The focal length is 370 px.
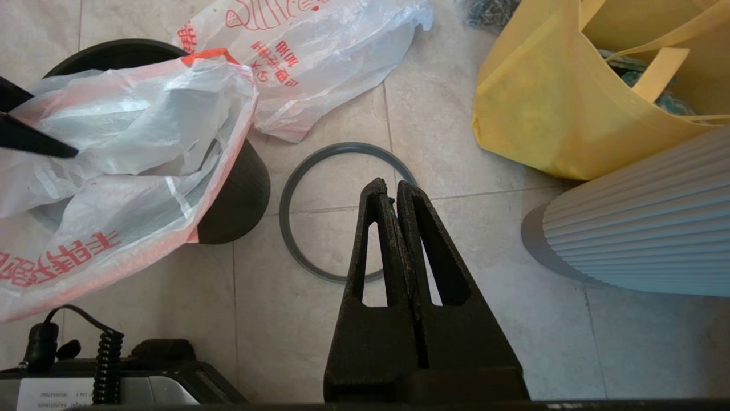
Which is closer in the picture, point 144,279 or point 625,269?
point 625,269

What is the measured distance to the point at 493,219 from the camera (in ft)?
2.159

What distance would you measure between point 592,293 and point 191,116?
0.672 meters

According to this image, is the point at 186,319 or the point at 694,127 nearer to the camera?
the point at 694,127

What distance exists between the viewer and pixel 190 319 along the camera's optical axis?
637 millimetres

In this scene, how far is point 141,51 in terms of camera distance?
0.412m

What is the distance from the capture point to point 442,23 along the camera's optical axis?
74.2cm

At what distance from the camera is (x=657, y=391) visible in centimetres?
58.9

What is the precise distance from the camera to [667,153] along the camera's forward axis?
35.7 centimetres

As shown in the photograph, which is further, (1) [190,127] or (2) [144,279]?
(2) [144,279]

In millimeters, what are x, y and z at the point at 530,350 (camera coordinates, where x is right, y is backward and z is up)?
(278, -610, -240)

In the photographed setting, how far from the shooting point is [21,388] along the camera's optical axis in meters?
0.380

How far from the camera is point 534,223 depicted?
62.1 centimetres

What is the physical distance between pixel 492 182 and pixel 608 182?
0.231 meters

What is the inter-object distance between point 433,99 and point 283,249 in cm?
40.0

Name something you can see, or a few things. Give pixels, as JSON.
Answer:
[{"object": "bin", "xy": [233, 194]}]

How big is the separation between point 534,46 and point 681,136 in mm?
209

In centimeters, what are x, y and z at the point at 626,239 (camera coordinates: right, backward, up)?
(29.1, -40.3, -3.6)
